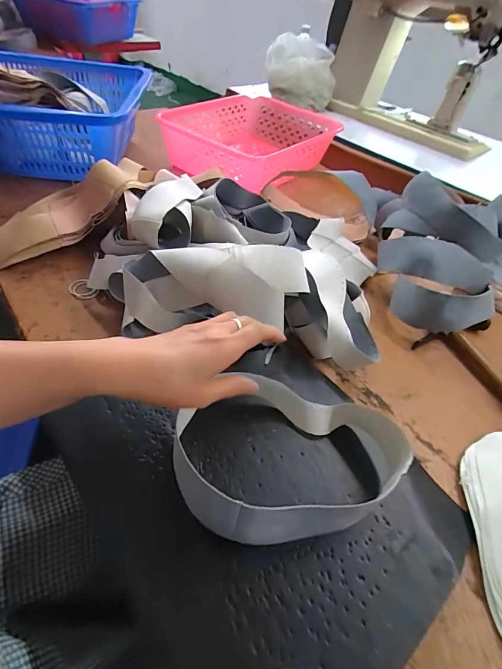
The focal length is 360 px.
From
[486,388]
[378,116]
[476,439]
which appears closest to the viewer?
[476,439]

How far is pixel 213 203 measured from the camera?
1.926ft

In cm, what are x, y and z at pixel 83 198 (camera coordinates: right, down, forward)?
(-28.9, -23.5, 58.1)

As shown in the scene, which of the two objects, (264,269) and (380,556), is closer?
(380,556)

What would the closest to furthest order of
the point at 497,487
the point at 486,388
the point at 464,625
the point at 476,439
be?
the point at 464,625 → the point at 497,487 → the point at 476,439 → the point at 486,388

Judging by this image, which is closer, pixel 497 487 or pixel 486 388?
pixel 497 487

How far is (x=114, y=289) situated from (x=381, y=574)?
1.495 feet

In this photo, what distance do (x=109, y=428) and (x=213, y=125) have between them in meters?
0.866

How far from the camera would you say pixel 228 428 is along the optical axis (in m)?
0.419

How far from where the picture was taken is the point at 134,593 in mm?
425

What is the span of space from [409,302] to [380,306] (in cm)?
6.6

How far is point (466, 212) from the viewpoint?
0.642 metres

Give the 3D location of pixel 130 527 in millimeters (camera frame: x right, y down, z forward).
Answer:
(-149, 234, 449)

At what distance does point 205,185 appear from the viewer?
0.694m

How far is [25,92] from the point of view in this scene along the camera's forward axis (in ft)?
2.092

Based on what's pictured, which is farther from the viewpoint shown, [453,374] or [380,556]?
[453,374]

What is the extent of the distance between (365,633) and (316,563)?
0.189 feet

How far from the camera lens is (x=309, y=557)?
0.353 meters

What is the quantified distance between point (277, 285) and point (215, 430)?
7.46 inches

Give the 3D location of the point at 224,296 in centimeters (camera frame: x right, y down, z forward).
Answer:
(-3.5, -4.9, 45.1)

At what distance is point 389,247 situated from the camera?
627mm

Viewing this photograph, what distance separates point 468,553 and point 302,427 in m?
0.195

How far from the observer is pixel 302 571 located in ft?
1.132
